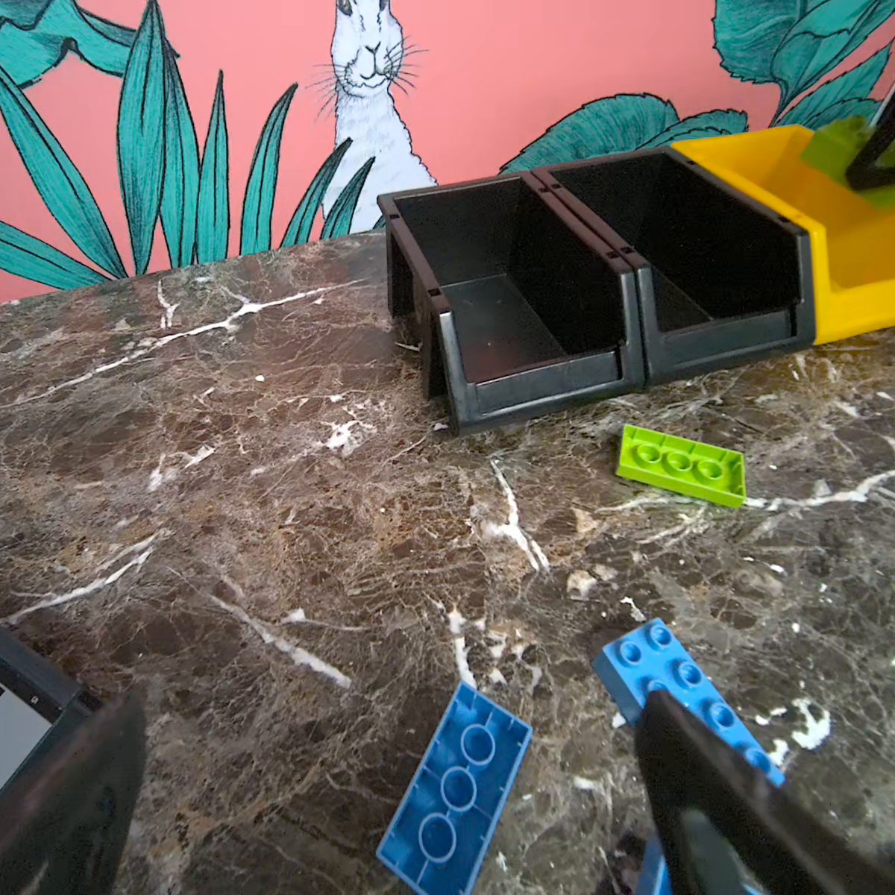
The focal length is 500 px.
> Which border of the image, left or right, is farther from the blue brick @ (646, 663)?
left
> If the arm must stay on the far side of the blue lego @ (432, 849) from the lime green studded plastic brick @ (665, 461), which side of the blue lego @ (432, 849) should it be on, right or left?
left
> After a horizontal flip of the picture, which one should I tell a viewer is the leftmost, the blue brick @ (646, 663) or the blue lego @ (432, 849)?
the blue brick
